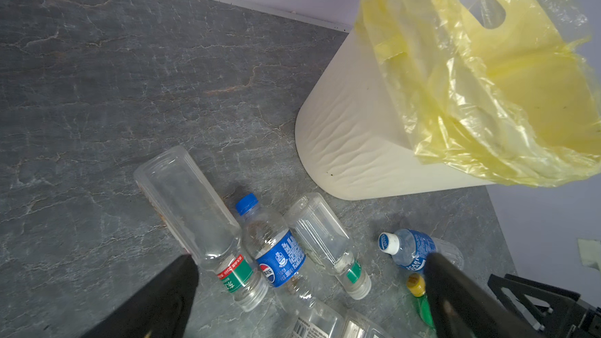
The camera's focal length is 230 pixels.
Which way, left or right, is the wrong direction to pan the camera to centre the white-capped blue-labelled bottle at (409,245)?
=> left
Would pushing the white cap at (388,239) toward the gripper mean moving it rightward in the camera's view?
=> no
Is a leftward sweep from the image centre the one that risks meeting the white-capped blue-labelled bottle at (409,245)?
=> no
